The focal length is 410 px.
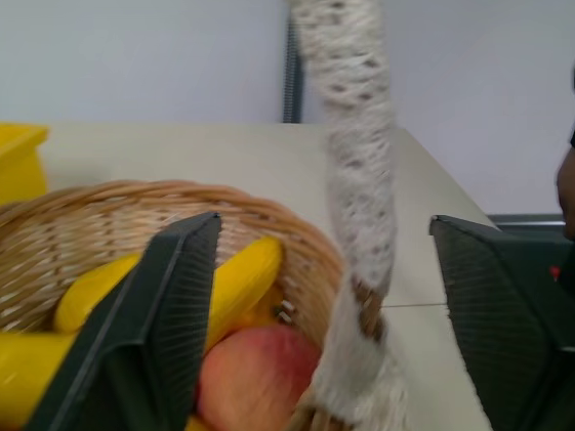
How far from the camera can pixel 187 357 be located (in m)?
0.075

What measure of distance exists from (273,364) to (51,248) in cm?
15.0

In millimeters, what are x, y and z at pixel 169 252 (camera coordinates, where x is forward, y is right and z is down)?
(74, -21, 7)

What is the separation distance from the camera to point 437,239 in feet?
0.313

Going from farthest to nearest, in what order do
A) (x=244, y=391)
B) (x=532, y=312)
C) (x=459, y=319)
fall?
(x=244, y=391)
(x=459, y=319)
(x=532, y=312)

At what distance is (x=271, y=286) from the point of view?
236mm

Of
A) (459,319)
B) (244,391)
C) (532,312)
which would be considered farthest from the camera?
(244,391)

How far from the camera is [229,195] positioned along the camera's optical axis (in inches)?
10.00

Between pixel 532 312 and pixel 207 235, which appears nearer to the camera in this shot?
pixel 532 312

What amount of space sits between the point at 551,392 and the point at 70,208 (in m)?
0.247

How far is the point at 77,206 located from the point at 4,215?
1.45 inches

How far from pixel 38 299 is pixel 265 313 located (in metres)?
0.132

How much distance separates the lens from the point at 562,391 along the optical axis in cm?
6.1

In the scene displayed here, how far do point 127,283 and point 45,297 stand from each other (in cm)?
20.5

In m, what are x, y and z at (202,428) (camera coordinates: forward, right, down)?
(0.171, -0.036, 0.090)

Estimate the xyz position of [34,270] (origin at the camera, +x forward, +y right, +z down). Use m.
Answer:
(0.230, -0.145, 0.032)

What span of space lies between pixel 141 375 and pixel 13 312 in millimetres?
207

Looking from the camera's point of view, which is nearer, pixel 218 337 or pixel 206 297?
pixel 206 297

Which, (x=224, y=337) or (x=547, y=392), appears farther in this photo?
(x=224, y=337)

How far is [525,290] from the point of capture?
6.5 centimetres

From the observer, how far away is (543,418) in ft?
0.208

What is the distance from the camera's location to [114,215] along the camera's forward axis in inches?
9.86

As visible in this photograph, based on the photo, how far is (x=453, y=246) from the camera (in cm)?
9.2
